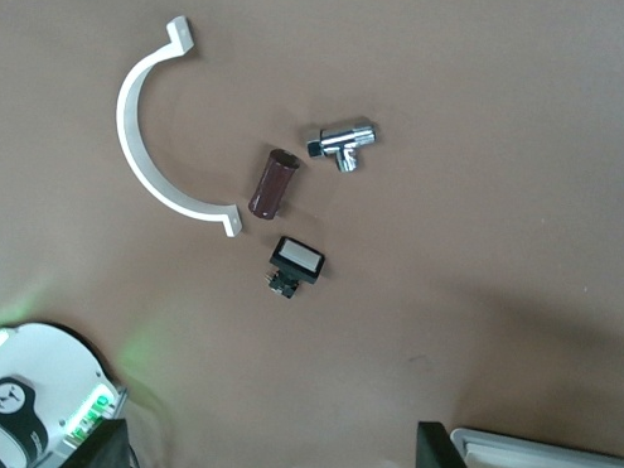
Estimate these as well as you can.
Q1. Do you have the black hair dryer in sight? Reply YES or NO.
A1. NO

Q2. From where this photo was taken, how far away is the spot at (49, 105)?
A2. 48.4 cm.

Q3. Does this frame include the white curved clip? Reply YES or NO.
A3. YES

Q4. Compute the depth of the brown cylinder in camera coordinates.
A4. It's about 44.7 cm away.

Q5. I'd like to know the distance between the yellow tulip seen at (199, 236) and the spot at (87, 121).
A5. I don't see any yellow tulip in this image.

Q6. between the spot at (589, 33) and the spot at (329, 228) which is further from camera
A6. The spot at (329, 228) is deeper.

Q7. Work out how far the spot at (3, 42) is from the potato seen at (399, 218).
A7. I don't see the potato anywhere in the frame.

